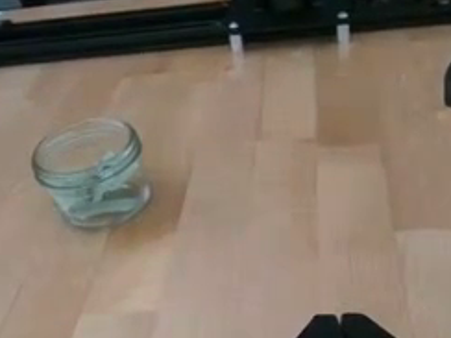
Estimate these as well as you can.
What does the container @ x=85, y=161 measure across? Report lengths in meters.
0.063 m.

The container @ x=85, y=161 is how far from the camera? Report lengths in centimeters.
39.3 cm.

